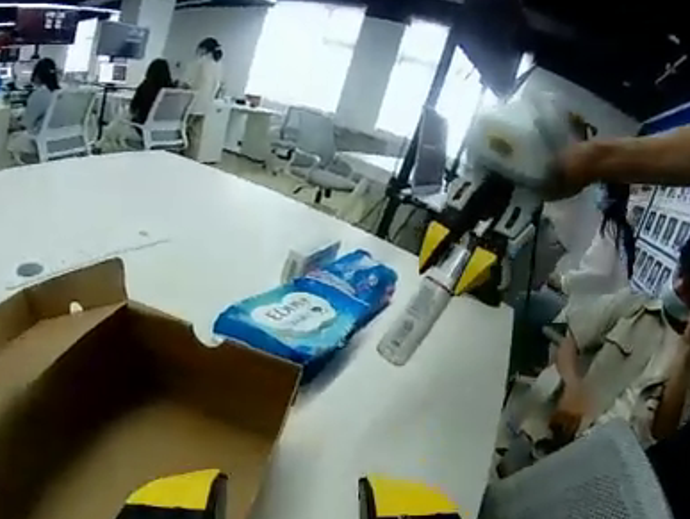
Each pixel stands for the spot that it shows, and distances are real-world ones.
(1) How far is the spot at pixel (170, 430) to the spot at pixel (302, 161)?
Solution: 2.99 meters
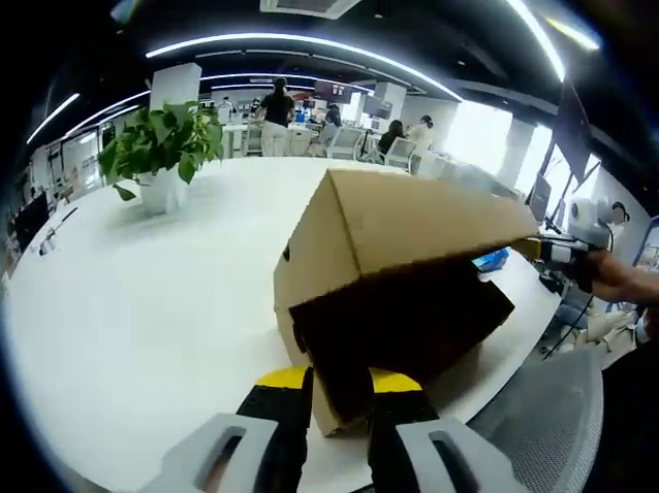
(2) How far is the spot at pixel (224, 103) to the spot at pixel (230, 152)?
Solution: 3.04 meters
